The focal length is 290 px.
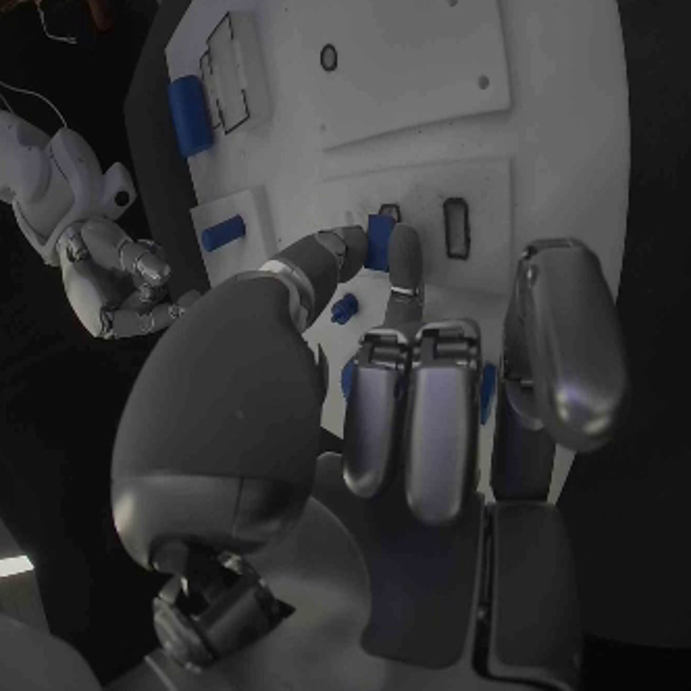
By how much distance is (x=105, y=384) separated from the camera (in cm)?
56.4

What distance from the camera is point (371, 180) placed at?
5.54 inches

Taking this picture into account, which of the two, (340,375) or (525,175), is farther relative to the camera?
(340,375)

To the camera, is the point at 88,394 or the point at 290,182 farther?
the point at 88,394

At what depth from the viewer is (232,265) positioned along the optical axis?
27.4 cm

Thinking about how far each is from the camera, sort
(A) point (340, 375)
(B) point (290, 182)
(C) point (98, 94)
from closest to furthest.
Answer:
1. (B) point (290, 182)
2. (A) point (340, 375)
3. (C) point (98, 94)

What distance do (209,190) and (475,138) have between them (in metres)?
0.279

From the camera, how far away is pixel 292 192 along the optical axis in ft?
0.635

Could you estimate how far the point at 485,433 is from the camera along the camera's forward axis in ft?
0.571

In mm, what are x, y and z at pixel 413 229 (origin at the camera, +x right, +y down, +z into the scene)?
(33, -44, 129)

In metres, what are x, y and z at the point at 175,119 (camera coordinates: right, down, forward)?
(-0.161, -0.167, 0.200)

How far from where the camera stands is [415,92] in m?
0.104

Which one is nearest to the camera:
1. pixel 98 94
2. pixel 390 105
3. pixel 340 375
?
pixel 390 105

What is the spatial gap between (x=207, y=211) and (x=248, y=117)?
13.8cm

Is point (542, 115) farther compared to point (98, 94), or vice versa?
point (98, 94)

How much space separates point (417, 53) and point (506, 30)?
0.041 m

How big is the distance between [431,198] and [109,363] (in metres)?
0.783

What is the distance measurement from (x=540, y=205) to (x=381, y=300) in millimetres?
109

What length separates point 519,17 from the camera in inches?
2.68

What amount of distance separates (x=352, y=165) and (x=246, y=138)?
0.112 metres

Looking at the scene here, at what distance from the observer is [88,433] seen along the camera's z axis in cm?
51.4

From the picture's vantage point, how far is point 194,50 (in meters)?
0.190

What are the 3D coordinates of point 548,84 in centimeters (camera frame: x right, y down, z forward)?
(8.4, -8.0, 7.5)
